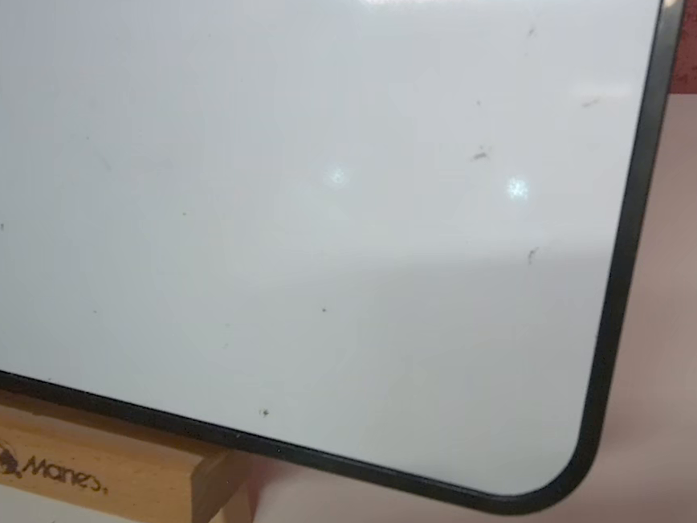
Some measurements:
How far away does the spot at pixel (136, 435) sit from the point where this was shot?
Answer: Approximately 169 mm.
Camera distance of the spot at pixel (93, 100)?
Answer: The depth is 164 mm.
For this photo, is the spot at pixel (451, 297) or the spot at pixel (177, 208) closer to the camera?
Answer: Looks like the spot at pixel (451, 297).
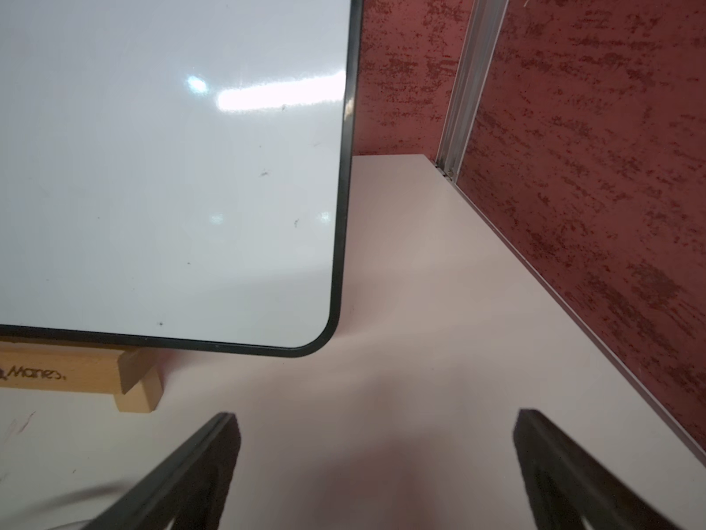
How far away does the spot at pixel (249, 274) sit from the point where this was shot?
Answer: Approximately 151 mm.
Camera distance of the spot at pixel (218, 401)?
Answer: The depth is 193 mm.
For this photo, is the spot at pixel (580, 126) or the spot at pixel (39, 443) closer to the camera?
Answer: Looks like the spot at pixel (39, 443).
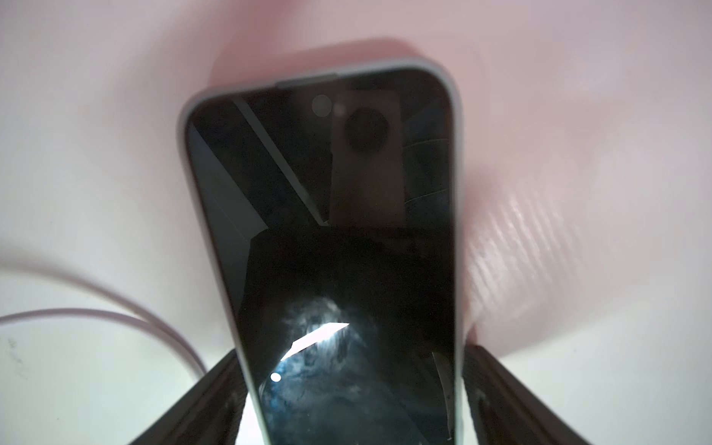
How far away does the spot at pixel (64, 29) sit from the point where this was shot?
Answer: Approximately 67 mm.
Camera distance of the spot at pixel (242, 323)?
Answer: The depth is 83 mm.
